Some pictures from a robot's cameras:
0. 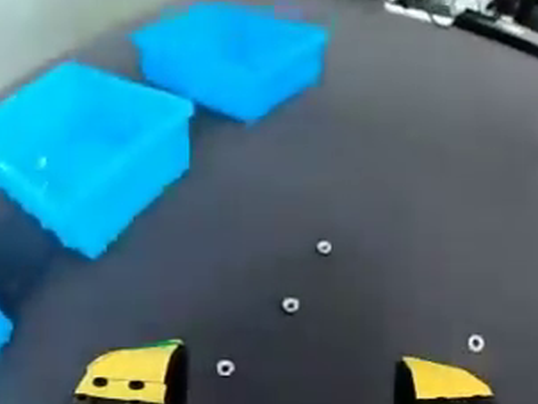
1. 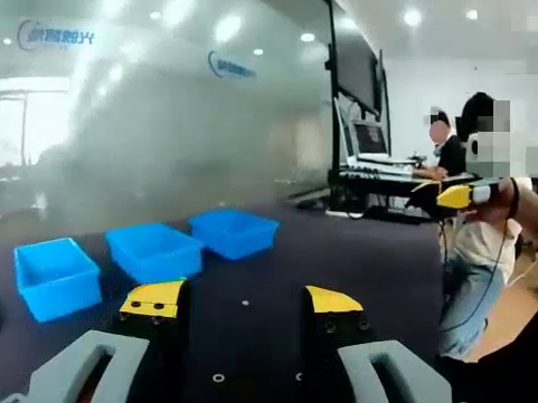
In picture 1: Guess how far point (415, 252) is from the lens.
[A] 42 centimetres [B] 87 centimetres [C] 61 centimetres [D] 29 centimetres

[A]

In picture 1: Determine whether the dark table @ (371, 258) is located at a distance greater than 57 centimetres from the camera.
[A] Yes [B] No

[B]

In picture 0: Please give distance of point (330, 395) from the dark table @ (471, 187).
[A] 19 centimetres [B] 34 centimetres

[A]

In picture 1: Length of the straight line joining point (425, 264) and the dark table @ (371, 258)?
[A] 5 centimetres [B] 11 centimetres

[B]

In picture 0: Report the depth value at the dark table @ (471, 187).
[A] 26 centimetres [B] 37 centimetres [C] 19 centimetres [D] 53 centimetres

[A]

